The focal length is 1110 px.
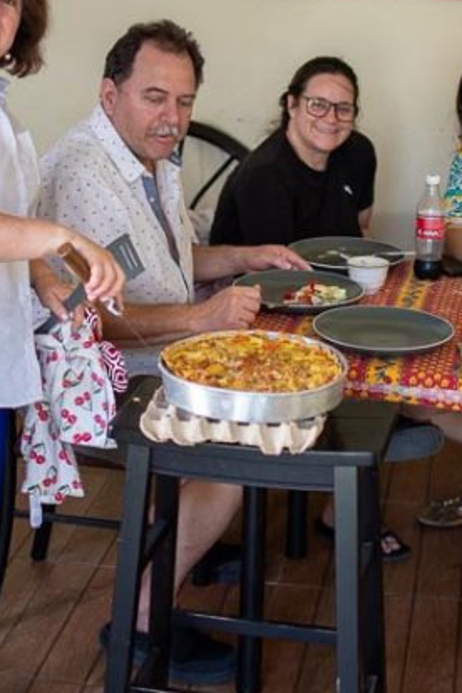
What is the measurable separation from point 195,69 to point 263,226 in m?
0.51

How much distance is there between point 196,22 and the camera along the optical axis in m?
3.42

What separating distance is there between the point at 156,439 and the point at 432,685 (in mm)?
932

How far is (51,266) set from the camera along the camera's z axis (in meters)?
2.11

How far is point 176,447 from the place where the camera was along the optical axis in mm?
1660

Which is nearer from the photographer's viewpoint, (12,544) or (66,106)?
(12,544)

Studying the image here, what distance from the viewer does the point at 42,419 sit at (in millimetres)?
1974

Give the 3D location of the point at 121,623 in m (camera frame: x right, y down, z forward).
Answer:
(-0.17, 0.43, 1.75)

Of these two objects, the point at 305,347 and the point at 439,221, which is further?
the point at 439,221

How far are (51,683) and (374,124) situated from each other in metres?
2.01

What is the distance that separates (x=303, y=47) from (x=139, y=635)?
6.42ft

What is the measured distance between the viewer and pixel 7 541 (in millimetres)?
2387

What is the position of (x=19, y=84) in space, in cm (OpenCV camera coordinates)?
(-70, -86, 361)

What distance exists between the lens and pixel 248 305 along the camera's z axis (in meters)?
2.11

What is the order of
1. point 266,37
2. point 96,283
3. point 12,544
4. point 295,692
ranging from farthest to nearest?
point 266,37, point 12,544, point 295,692, point 96,283

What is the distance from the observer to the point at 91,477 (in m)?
3.09

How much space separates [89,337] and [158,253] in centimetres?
40

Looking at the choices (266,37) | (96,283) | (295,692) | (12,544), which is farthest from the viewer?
(266,37)

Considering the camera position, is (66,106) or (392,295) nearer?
(392,295)

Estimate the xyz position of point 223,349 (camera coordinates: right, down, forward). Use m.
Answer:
(-0.01, 0.00, 1.76)

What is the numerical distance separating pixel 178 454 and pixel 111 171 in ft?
2.55

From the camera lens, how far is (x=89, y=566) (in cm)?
263

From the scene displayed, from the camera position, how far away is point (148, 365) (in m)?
2.24
